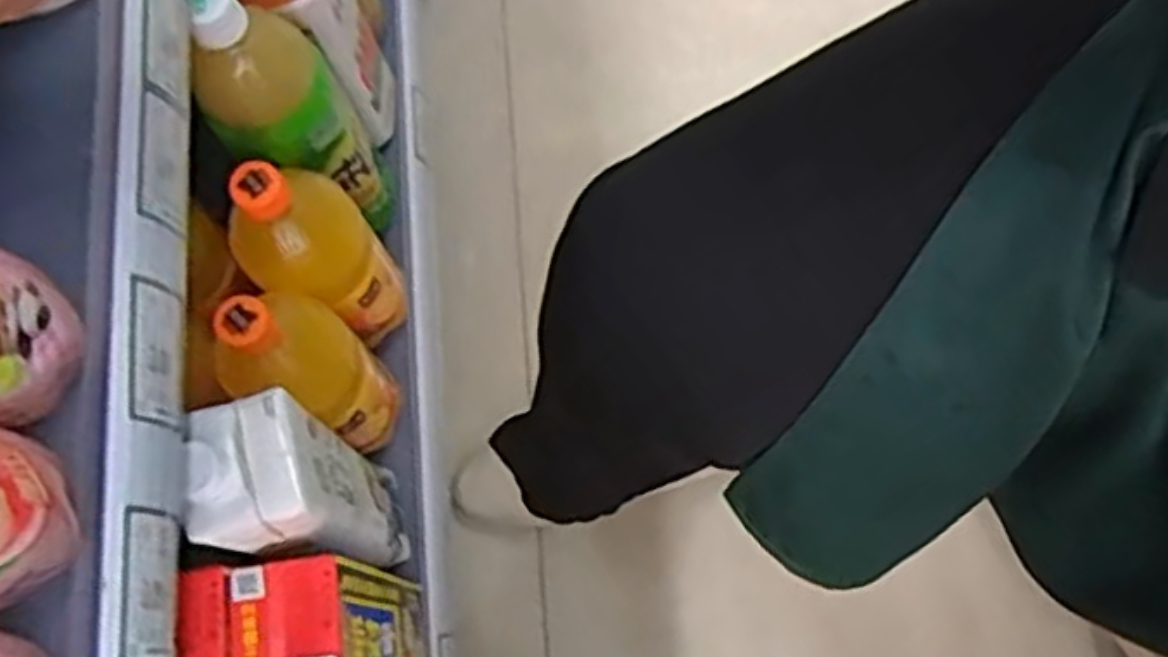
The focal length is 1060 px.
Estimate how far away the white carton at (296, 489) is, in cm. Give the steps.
Endpoints: (185, 490), (392, 490)
Physical size ≈ 12.4 cm
Apparent size = 392 - 185 = 207 px
Distance from the camera = focal length × physical size / apparent size = 1060 × 12.4 / 207 = 63.5 cm
